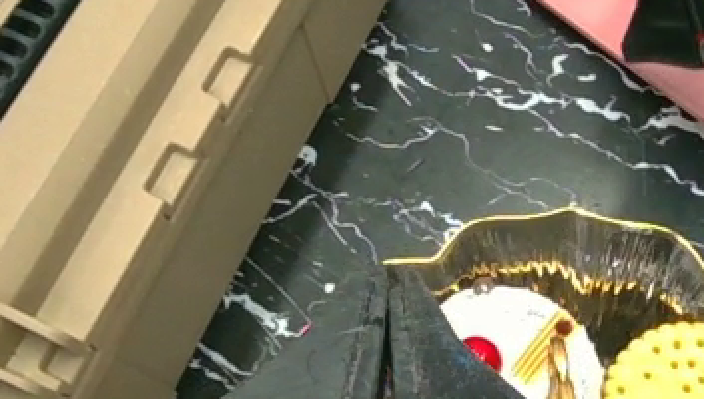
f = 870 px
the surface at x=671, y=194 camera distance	19.9 inches
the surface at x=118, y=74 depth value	13.3 inches
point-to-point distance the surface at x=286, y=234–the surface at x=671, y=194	9.2 inches
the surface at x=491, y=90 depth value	21.7 inches
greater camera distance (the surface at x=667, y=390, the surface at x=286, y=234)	The surface at x=286, y=234
